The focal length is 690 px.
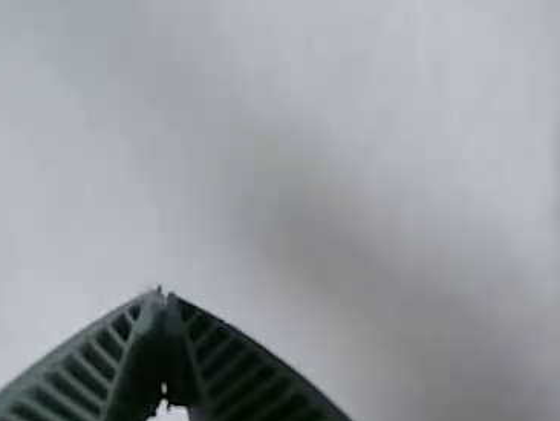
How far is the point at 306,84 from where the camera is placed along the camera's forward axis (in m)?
0.22

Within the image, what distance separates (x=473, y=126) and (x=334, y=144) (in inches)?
1.63

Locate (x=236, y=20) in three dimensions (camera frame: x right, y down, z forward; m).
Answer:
(-0.014, -0.059, 0.214)

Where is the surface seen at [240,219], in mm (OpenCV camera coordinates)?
(-13, 3, 228)

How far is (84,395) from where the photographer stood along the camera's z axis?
0.10 meters

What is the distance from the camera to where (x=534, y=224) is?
220 millimetres

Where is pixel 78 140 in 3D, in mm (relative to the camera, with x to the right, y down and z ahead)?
(-68, -24, 227)

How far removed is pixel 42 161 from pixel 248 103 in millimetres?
74

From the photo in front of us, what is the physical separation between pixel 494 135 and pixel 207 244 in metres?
0.10

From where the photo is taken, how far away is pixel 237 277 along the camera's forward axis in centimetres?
23.2

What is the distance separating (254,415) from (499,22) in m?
0.15

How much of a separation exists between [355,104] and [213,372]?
0.13 metres

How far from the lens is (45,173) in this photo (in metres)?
0.23

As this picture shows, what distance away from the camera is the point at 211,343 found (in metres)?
0.12

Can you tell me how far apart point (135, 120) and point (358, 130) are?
7.2cm

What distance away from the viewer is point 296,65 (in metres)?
0.21

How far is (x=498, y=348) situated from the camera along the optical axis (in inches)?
9.04

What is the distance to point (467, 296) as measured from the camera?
0.23 metres
